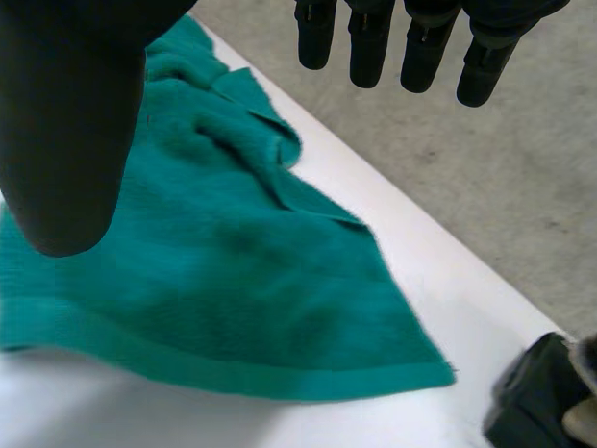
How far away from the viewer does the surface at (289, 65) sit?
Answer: approximately 689 mm
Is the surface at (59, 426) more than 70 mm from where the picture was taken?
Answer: yes
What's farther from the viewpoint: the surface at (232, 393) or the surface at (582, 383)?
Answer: the surface at (582, 383)
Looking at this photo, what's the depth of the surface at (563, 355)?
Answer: approximately 334 mm
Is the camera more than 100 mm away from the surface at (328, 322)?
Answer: yes
